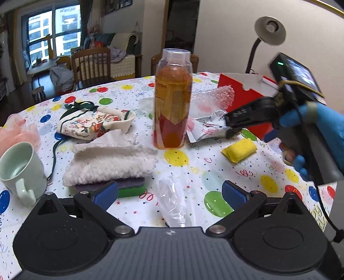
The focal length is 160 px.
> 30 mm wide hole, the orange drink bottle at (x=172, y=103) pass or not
no
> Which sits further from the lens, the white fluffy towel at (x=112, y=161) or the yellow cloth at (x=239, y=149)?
I'd go with the yellow cloth.
